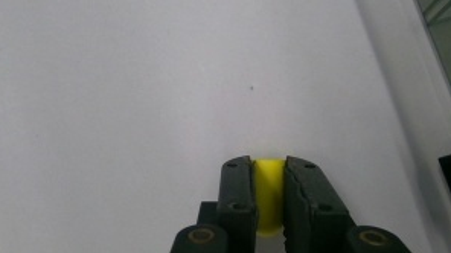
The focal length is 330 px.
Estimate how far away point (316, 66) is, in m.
0.117
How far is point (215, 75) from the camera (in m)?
0.119
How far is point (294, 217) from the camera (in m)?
0.080
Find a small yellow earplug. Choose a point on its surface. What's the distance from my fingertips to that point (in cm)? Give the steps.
Where the fingertips would meet: at (260, 177), depth: about 11.2 cm
Small yellow earplug: at (268, 166), depth: about 9.4 cm
Ahead = object depth - fingertip depth = 9.4 - 11.2 = -1.8 cm
Right of the fingertips: about 0.1 cm
Down from the fingertips: about -0.4 cm
Distance = sqrt(ahead^2 + right^2 + down^2) = sqrt((-1.8)^2 + 0.1^2 + (-0.4)^2) = 1.8 cm
